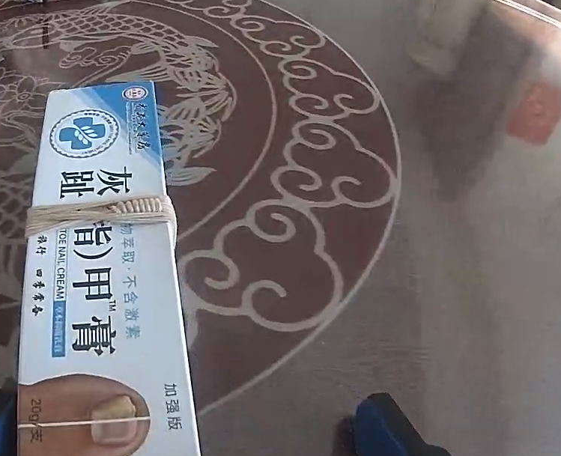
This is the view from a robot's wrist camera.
The vector from the surface at (336, 418) to the surface at (13, 347) has a length of 9.6 centimetres.
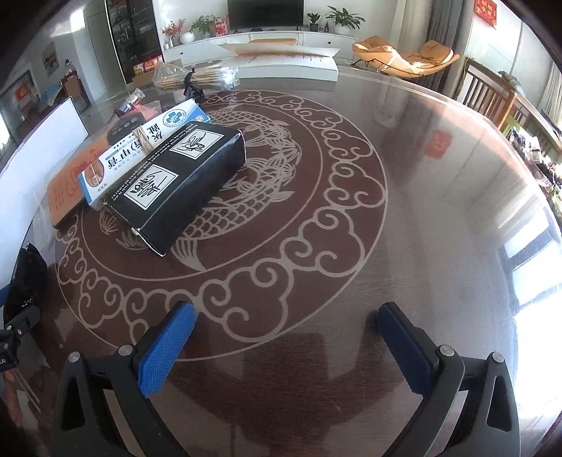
The vector from the surface at (168, 217) to the surface at (254, 67) has a length of 31.5 centimetres.
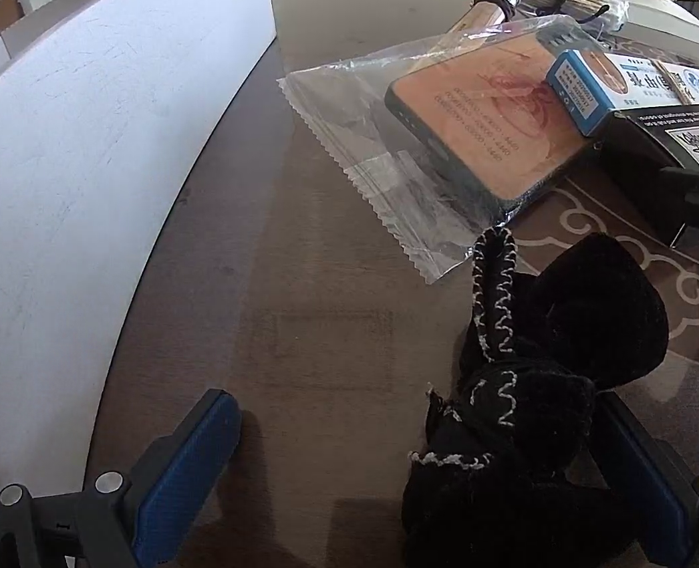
The vector from the surface at (639, 216) to the surface at (315, 107) has a length of 14.5 centimetres.
